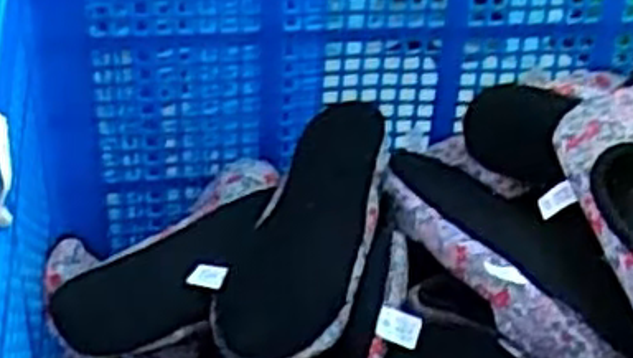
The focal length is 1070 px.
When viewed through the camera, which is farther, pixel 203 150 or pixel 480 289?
pixel 203 150

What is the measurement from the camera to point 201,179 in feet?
3.153

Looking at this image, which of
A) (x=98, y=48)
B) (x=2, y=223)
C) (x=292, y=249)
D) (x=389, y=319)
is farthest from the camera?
(x=98, y=48)

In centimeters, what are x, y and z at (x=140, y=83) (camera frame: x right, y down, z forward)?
(-14.7, -8.0, 90.8)

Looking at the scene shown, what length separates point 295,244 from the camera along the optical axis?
795 mm

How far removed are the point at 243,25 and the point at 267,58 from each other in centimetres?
3.7

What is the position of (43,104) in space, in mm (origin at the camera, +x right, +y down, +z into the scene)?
(-231, -62, 918)

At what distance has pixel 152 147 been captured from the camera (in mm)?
946

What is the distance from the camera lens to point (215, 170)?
95.8 centimetres

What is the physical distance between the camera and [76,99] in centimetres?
91.8

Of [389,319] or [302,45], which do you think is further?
[302,45]

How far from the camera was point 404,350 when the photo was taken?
2.325 feet

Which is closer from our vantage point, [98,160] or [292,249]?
[292,249]

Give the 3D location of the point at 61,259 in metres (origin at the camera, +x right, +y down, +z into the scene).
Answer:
(-0.199, 0.063, 0.839)

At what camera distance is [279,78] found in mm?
918

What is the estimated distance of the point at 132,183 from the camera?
3.144 ft

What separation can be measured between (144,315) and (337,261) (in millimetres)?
143

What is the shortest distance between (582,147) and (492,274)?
11.0 centimetres

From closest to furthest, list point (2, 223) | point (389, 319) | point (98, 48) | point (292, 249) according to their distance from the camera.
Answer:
point (2, 223) < point (389, 319) < point (292, 249) < point (98, 48)

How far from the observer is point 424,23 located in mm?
911

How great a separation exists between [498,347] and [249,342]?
0.168m

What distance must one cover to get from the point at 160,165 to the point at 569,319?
17.26 inches

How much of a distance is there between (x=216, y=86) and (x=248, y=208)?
5.26 inches
